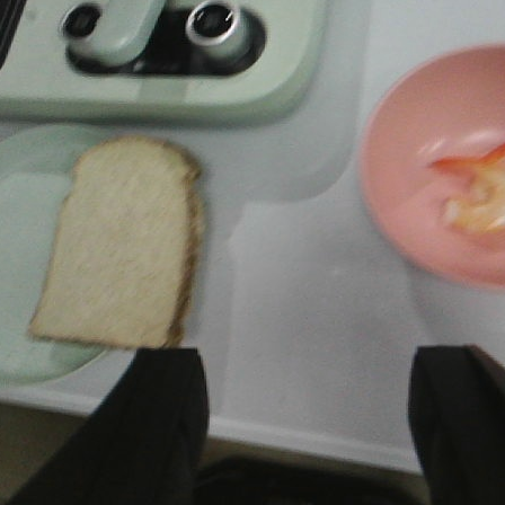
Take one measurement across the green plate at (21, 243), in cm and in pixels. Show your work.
Actual span ≈ 17.3 cm
Endpoints: (19, 382), (23, 131)
Apparent span = √((23 - 19)² + (382 - 131)²) = 251 px
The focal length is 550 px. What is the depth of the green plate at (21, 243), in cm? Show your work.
Depth = focal length × actual span / apparent span = 550 × 17.3 / 251 = 37.9 cm
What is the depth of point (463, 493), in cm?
8.1
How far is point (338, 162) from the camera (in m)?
0.353
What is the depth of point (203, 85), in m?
0.324
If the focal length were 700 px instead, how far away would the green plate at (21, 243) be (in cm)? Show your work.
Depth = focal length × actual span / apparent span = 700 × 17.3 / 251 = 48.2 cm
